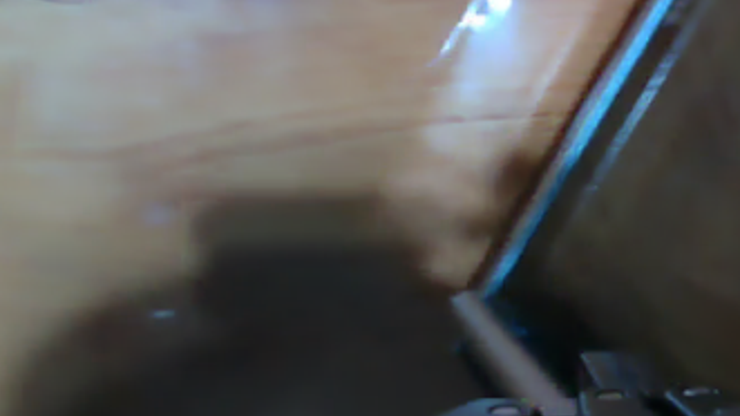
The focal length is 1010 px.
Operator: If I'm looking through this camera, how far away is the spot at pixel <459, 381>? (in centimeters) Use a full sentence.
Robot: The scene depth at the spot at pixel <459, 381> is 46.8 centimeters.
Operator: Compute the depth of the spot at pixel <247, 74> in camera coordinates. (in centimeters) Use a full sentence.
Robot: From the lens, the spot at pixel <247, 74> is about 42.3 centimeters away.
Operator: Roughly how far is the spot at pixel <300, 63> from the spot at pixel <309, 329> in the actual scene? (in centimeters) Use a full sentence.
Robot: The real-world distance between the spot at pixel <300, 63> and the spot at pixel <309, 329> is approximately 11.6 centimeters.
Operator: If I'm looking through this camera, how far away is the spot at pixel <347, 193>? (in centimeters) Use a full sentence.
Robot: Seen from the camera, the spot at pixel <347, 193> lies at a depth of 44.1 centimeters.
